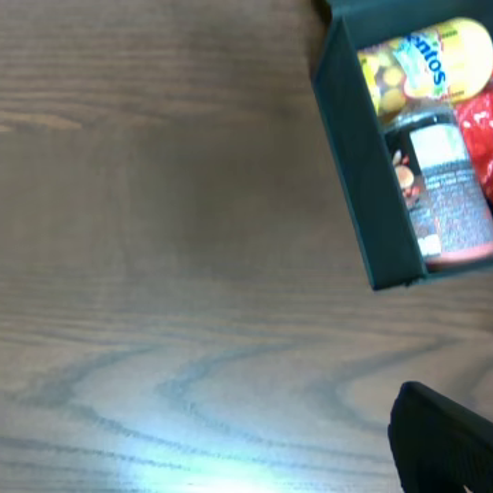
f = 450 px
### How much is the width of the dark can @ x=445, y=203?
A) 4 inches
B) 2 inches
B

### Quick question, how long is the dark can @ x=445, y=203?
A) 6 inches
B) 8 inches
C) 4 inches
C

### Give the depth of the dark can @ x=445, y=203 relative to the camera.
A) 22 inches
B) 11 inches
B

